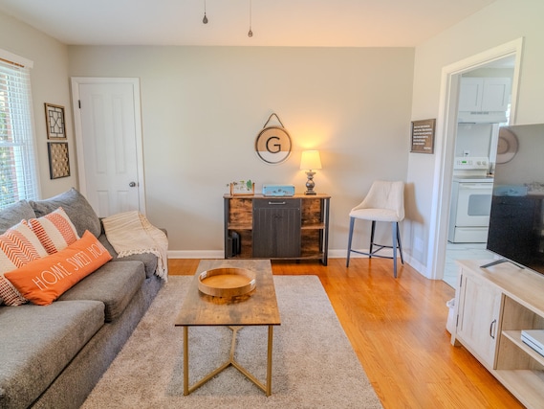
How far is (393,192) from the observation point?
13.6 feet

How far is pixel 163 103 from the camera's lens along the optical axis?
13.4 feet

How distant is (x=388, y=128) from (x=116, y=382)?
3752 millimetres

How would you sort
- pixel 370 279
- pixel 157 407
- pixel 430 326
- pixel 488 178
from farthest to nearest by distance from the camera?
pixel 488 178 → pixel 370 279 → pixel 430 326 → pixel 157 407

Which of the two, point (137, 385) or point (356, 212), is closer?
point (137, 385)

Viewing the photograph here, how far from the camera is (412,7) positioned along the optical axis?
2.90m

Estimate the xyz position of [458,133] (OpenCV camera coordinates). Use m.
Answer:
(2.68, -1.02, 5.20)

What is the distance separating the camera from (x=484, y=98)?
464 cm

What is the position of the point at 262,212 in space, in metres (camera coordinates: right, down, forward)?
(-0.11, 0.09, 3.99)

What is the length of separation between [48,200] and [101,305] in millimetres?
1358

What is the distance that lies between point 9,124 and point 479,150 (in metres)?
5.70

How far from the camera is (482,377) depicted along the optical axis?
7.26 feet

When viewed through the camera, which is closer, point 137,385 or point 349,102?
point 137,385

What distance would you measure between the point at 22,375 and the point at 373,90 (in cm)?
409

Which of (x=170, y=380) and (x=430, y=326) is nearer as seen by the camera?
(x=170, y=380)

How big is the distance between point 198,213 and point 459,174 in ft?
12.2

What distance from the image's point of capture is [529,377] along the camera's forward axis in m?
2.08

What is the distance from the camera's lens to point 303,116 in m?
4.21

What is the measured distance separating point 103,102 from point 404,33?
3.34 meters

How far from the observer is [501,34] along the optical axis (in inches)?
107

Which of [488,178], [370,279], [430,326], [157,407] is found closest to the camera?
[157,407]

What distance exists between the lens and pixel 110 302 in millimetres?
2176

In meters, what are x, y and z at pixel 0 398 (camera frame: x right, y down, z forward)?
(-1.01, 0.72, 1.28)
